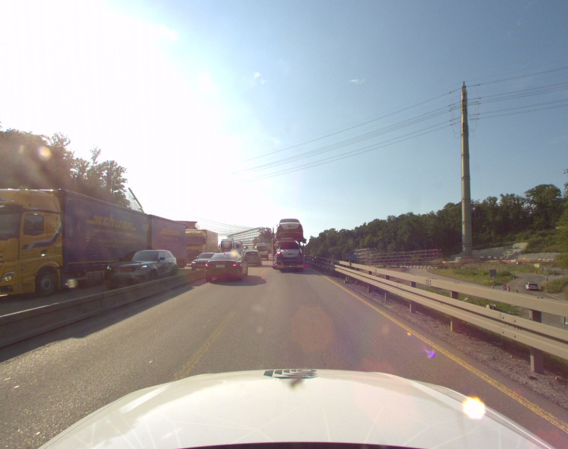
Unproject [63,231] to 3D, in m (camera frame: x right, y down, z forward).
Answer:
(-8.60, 0.30, 12.52)

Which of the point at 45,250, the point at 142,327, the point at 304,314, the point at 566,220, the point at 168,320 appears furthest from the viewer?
the point at 566,220

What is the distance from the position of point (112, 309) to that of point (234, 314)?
3473 millimetres

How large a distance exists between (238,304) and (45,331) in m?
4.39

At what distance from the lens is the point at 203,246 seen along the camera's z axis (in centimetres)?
3467

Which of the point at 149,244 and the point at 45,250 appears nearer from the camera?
the point at 45,250

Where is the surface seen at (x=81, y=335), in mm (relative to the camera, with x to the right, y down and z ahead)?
(-3796, 2045, 5868)

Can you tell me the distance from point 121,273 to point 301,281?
309 inches

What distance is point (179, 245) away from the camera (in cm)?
2658

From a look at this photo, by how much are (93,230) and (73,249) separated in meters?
1.64

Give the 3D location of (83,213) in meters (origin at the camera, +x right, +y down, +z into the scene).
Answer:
(-8.58, -0.43, 13.82)

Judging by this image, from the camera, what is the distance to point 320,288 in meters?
12.7

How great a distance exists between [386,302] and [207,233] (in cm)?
2999

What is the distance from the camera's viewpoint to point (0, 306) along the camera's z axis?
30.9ft

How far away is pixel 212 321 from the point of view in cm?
683

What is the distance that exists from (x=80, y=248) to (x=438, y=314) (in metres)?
13.7

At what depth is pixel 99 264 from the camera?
14.7m

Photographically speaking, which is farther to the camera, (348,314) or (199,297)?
(199,297)

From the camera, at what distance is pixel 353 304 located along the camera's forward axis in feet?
29.1

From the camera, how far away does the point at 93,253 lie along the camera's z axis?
14404 millimetres

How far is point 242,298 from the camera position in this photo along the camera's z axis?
1028cm

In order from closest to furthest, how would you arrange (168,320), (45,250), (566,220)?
(168,320) → (45,250) → (566,220)

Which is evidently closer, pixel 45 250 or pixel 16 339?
pixel 16 339
